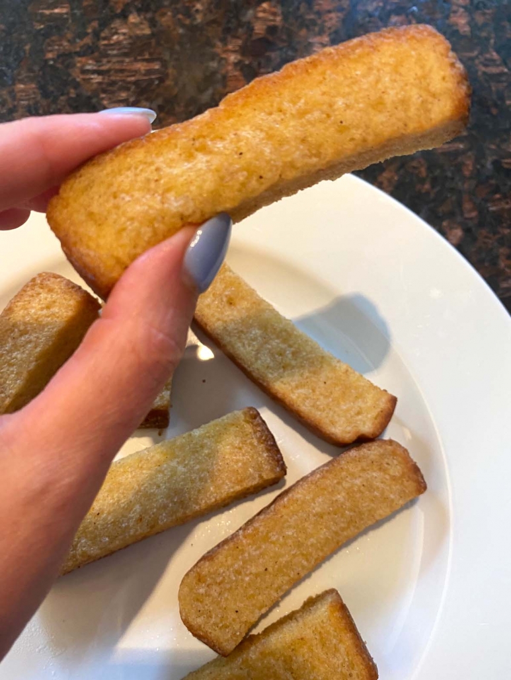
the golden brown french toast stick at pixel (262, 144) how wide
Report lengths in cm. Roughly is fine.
3 cm
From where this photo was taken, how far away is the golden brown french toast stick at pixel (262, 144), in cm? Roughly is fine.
16 cm
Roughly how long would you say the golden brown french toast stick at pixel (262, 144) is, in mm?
105 mm
